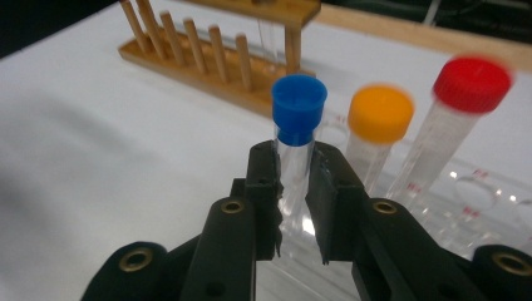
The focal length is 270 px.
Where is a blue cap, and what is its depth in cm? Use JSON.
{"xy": [299, 109], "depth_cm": 6.3}
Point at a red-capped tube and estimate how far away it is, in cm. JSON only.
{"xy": [471, 85], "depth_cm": 8.8}
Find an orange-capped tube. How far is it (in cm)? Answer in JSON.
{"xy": [379, 116], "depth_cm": 9.0}
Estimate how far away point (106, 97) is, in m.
0.30
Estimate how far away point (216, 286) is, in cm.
4.8
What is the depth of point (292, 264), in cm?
17.6
